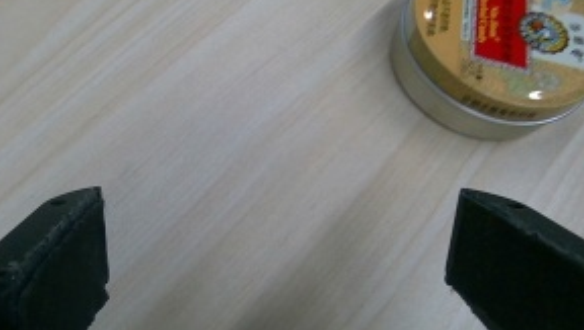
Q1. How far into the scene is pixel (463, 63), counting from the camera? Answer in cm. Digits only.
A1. 15.4

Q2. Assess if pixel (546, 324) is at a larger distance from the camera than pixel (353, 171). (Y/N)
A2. N

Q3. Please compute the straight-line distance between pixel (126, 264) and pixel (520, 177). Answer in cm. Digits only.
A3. 14.0

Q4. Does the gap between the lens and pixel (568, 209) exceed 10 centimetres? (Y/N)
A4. Y

